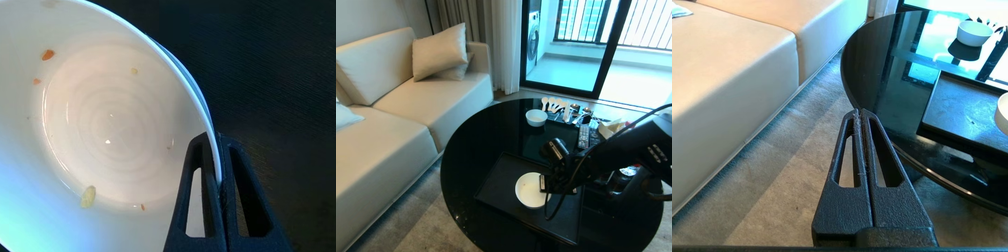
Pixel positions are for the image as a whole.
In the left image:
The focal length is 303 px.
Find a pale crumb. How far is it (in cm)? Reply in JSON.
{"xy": [87, 196], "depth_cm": 17.6}
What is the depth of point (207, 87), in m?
0.167
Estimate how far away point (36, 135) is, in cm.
16.4
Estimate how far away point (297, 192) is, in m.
0.179
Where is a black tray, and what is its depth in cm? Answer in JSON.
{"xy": [335, 101], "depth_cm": 15.8}
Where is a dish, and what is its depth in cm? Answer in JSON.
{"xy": [29, 171], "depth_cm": 16.3}
